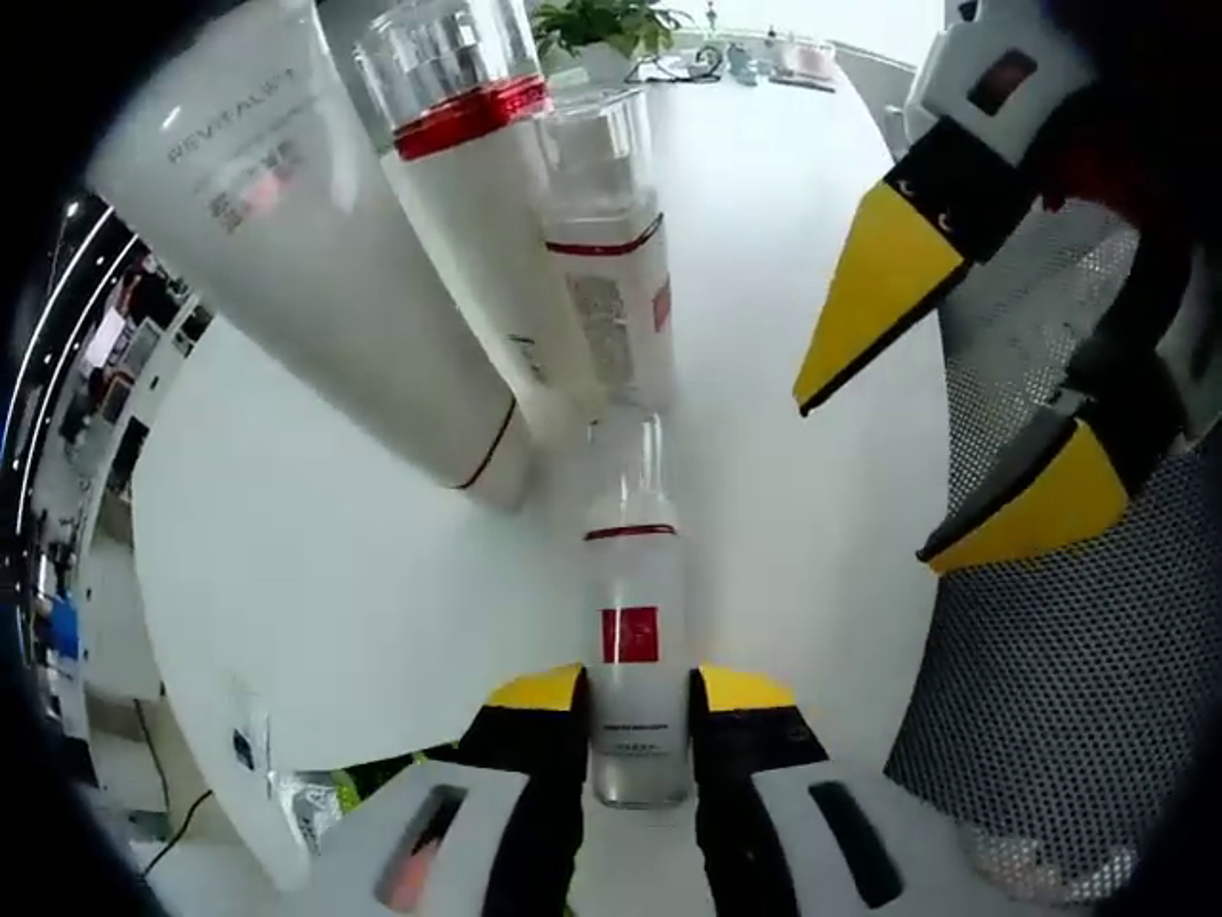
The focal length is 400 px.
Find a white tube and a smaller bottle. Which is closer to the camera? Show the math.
White tube: pixel (346, 287), depth ~ 6.0 cm
Smaller bottle: pixel (638, 663), depth ~ 10.1 cm
Comparison: 6.0 < 10.1
Closer to the camera: white tube
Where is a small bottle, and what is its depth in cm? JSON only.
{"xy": [604, 228], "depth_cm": 8.4}
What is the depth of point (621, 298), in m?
0.104
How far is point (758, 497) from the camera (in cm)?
14.4
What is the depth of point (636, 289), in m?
0.103
